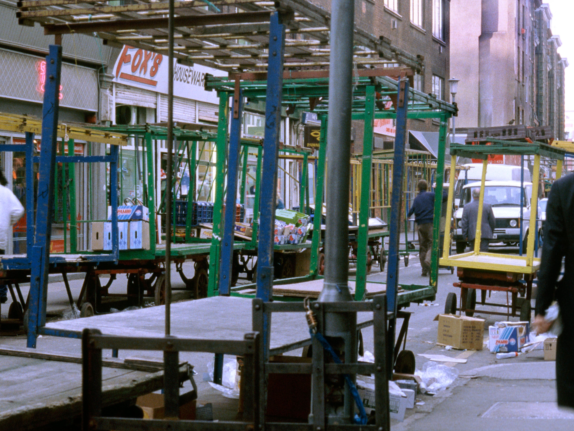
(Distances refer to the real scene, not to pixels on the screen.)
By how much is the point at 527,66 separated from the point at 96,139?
57.5 metres

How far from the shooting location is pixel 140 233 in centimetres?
1369

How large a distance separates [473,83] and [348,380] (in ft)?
178

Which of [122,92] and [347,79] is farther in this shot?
[122,92]

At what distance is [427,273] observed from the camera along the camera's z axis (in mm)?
18829

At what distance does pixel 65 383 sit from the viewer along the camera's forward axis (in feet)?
14.4

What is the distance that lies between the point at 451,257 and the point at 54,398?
32.6ft

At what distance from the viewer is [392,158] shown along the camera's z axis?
2267 cm

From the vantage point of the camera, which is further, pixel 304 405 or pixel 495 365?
pixel 495 365

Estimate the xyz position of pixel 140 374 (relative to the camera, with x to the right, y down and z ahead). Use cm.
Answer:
(-72, 79, 464)

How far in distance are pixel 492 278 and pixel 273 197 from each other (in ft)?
23.3

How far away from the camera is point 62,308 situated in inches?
569

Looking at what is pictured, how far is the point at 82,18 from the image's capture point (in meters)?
6.07

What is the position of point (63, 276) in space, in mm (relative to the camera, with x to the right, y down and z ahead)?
(-3432, 938, 14347)

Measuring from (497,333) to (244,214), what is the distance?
24.2 feet

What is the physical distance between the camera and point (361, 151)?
30295 millimetres

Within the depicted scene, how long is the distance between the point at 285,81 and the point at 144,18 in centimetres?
230

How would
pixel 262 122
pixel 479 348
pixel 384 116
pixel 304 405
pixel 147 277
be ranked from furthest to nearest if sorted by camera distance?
pixel 262 122, pixel 147 277, pixel 479 348, pixel 384 116, pixel 304 405

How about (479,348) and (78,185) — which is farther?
(78,185)

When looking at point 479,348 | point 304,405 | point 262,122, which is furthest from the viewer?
point 262,122

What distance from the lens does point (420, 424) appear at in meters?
7.63

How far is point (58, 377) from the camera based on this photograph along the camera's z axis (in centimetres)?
453

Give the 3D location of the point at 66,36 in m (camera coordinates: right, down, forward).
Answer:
(-4.97, -4.04, 21.00)
